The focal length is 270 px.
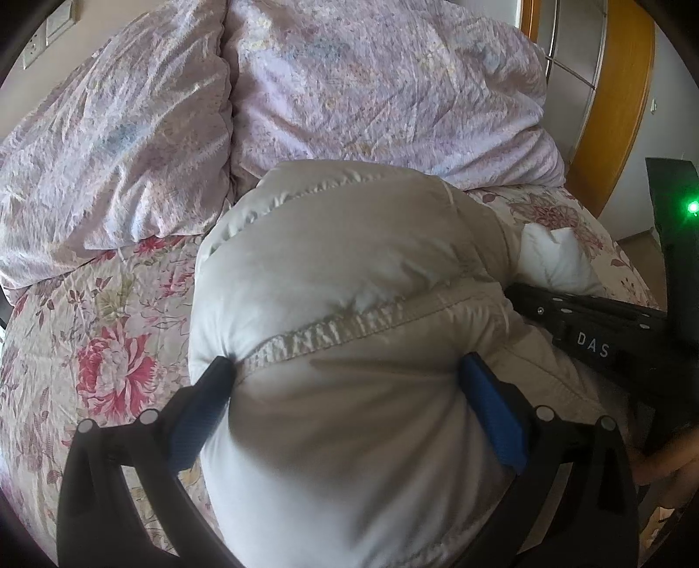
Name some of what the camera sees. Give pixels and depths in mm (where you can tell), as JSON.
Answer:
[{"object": "puffy jacket", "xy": [350, 306], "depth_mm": 97}, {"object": "floral bedspread", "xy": [109, 315]}]

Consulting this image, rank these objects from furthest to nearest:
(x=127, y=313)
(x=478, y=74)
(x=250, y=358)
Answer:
(x=478, y=74) → (x=127, y=313) → (x=250, y=358)

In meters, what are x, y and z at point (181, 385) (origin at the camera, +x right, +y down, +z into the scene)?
(-0.136, 0.084, 0.178)

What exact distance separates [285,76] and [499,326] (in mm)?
326

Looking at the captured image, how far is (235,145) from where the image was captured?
283mm

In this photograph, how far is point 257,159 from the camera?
29.1 centimetres

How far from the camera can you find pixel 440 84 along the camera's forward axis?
0.253 m

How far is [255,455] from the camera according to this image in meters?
0.079

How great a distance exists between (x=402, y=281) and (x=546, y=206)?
0.412 metres

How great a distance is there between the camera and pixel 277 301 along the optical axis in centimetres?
9.8

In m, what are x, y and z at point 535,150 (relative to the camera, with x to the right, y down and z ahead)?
(0.321, -0.226, 0.332)

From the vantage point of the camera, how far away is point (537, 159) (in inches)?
13.36

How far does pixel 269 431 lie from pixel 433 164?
1.142 feet

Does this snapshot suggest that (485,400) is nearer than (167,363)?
Yes

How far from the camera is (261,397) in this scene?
91 millimetres

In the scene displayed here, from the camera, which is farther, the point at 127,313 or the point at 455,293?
the point at 127,313

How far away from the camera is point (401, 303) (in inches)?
3.97

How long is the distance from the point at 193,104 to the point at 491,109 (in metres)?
0.393
